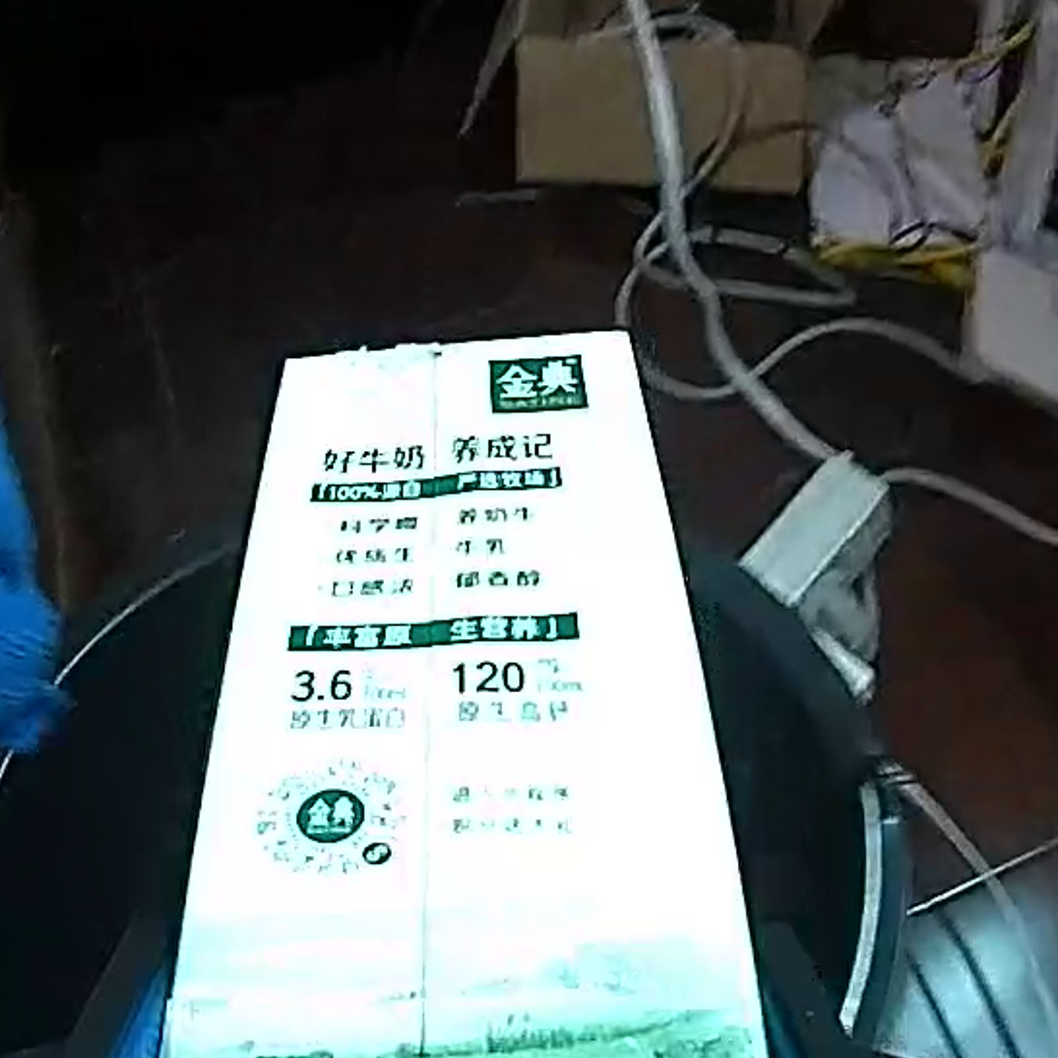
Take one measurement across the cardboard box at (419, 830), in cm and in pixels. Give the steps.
True span ≈ 5.2 cm
Opposite edges: (195, 844), (727, 811)
Span in pixels = √((727 - 195)² + (844 - 811)²) = 533 px
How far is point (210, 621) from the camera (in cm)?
35.1
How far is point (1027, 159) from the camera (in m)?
0.642
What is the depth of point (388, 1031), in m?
0.099
